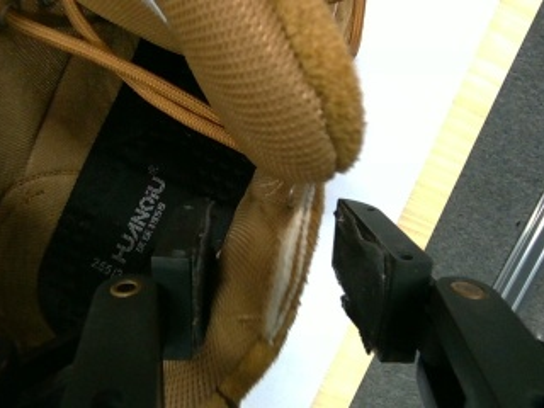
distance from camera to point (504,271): 97.4 centimetres
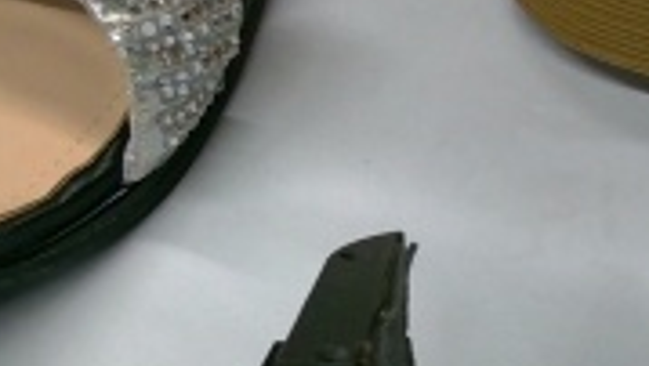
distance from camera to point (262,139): 17.4 centimetres
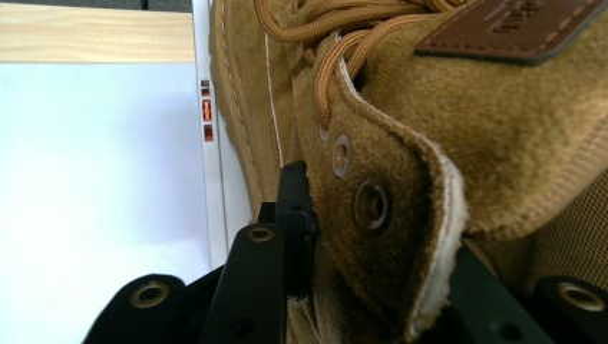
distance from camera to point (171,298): 6.1 centimetres
